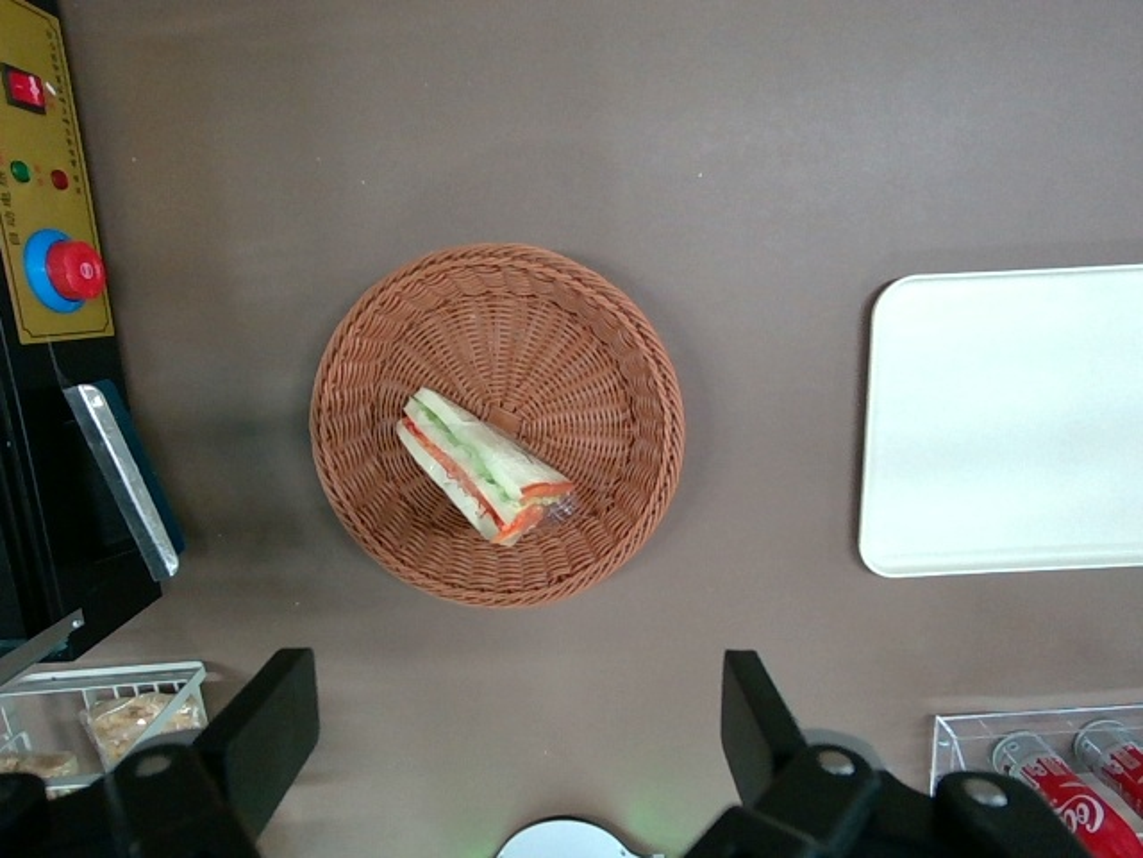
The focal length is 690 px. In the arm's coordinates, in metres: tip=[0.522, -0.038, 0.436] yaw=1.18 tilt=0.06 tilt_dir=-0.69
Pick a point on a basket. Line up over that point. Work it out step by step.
Basket: at (617, 349)
Going straight down, the gripper lands at: (567, 390)
Offset right in the picture ≈ 0.041 m
Offset up in the picture ≈ 0.035 m
Picture right, in the arm's axes = (cos(yaw), sin(yaw)) = (cos(1.18), sin(1.18)) = (0.381, 0.925)
Picture up, in the arm's axes = (-sin(yaw), cos(yaw)) = (-0.925, 0.381)
Move = offset right × picture right + offset up × picture up = 0.041 × (0.381, 0.925) + 0.035 × (-0.925, 0.381) = (-0.017, 0.051) m
New position = tip + move = (0.522, -0.038) + (-0.017, 0.051) = (0.505, 0.013) m
Length of the move = √((-0.017)² + 0.051²) = 0.054 m
Lined up before moving (within 0.02 m)? 0.054 ≥ 0.02, so no
